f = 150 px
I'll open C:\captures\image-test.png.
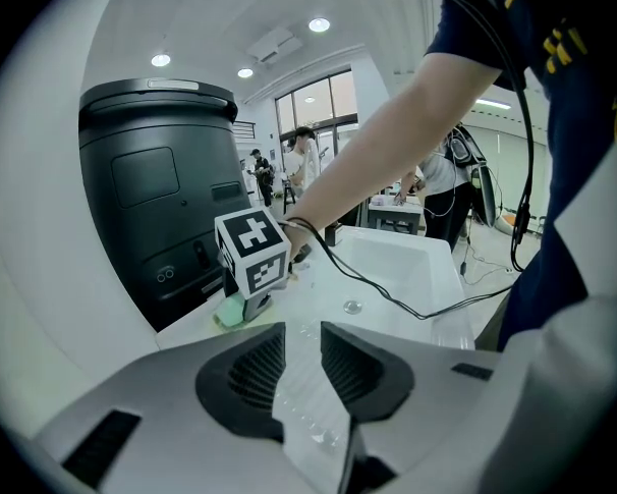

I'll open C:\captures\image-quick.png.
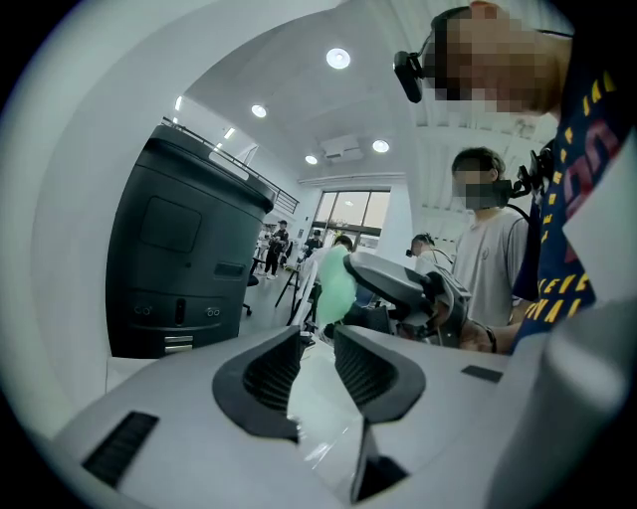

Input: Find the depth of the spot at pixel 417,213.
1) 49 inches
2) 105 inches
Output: 2
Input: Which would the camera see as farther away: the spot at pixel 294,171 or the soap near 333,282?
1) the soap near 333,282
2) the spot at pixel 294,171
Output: 2
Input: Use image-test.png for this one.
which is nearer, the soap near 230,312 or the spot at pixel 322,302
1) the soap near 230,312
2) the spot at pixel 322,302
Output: 1
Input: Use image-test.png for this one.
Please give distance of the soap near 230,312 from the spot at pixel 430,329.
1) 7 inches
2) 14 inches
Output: 2
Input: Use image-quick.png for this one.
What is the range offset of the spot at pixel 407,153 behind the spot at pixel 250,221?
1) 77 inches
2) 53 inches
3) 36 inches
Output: 3
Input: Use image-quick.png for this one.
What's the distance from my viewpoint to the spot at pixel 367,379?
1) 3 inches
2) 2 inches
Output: 1
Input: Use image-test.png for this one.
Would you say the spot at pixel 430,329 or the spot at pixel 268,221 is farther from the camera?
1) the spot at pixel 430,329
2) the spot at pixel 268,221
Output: 1
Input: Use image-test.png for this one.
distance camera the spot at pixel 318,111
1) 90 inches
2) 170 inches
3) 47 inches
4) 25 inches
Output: 2
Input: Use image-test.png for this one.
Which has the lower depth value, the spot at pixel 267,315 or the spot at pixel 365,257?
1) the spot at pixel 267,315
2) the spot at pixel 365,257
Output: 1
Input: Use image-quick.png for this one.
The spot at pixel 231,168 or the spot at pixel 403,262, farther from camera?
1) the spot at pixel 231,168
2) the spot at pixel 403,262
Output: 2
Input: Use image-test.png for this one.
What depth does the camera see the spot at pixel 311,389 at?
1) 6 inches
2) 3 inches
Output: 1
